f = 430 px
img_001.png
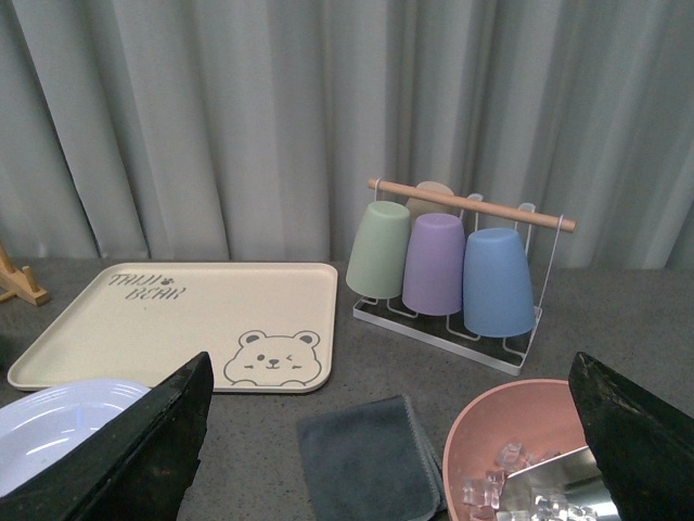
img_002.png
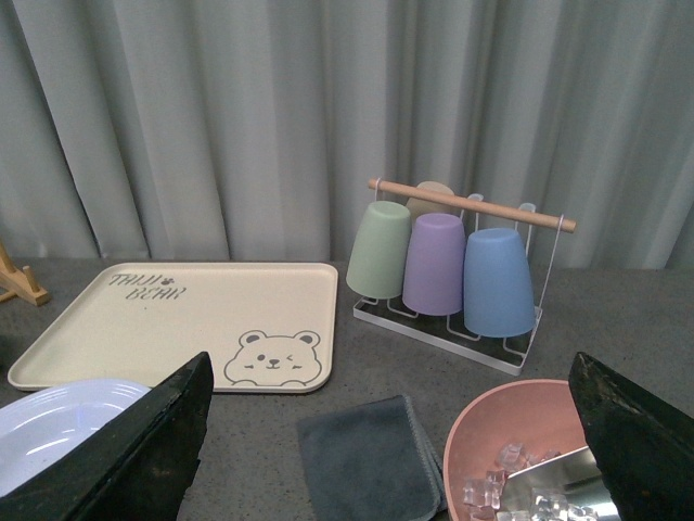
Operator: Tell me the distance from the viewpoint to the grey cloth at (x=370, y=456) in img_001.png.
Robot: It's about 41 centimeters away.
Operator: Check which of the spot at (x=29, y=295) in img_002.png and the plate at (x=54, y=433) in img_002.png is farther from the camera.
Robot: The spot at (x=29, y=295) in img_002.png lies farther out.
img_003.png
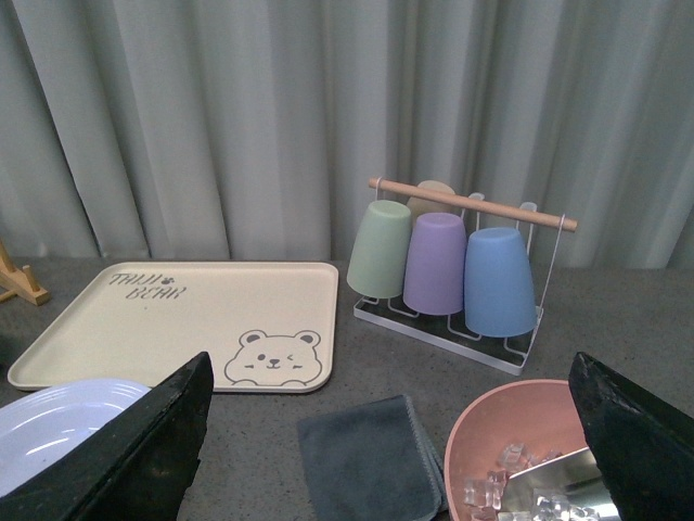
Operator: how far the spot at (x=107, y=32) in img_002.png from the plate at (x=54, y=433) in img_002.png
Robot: My estimate is 51 centimeters.
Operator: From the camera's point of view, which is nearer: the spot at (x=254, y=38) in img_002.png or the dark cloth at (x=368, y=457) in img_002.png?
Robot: I'd say the dark cloth at (x=368, y=457) in img_002.png.
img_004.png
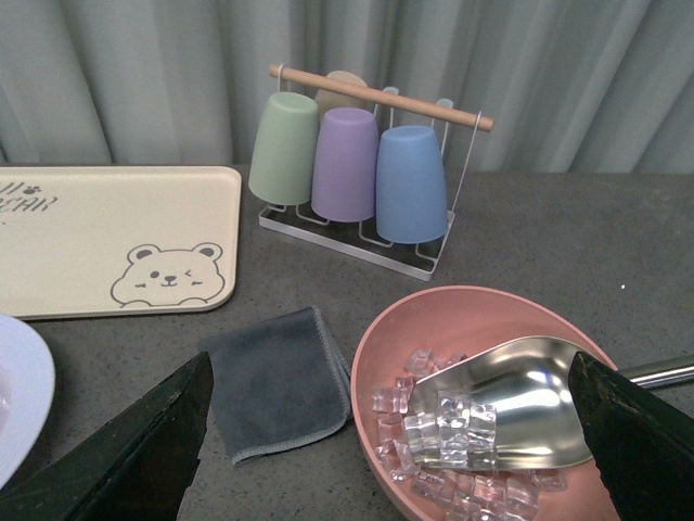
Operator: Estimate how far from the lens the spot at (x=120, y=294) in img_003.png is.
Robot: Roughly 66 centimeters from the viewpoint.
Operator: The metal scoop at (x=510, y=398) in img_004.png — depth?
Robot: 32 centimeters from the camera.
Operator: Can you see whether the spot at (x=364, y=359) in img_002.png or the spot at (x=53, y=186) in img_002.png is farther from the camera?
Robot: Farther: the spot at (x=53, y=186) in img_002.png
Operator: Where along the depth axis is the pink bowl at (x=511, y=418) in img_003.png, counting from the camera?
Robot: I'd say 37 centimeters.
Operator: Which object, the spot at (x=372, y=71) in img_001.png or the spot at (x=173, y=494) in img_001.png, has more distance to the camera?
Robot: The spot at (x=372, y=71) in img_001.png, it's more distant.
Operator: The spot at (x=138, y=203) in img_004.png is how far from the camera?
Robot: Roughly 57 centimeters.
